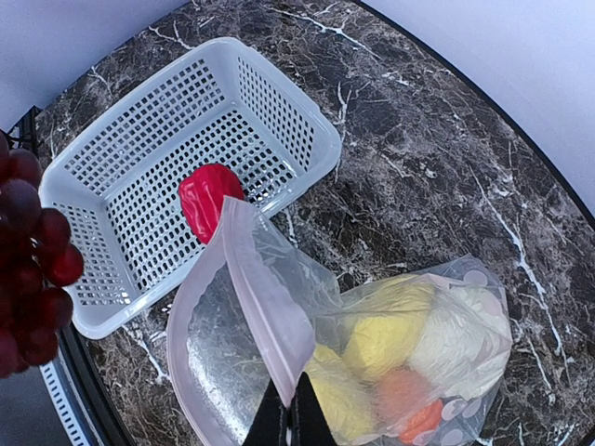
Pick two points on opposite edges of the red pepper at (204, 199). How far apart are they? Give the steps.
True size: about 7.5 cm
Opposite edges: (188, 220), (229, 169)
Apparent size = sqrt((229 - 188)^2 + (220 - 169)^2) = 65 px
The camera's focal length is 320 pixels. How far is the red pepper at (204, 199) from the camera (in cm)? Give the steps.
Depth = focal length * true size / apparent size = 320 * 7.5 / 65 = 36.9 cm
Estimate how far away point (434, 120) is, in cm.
40.5
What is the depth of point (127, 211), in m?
0.428
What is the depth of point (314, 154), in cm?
34.2
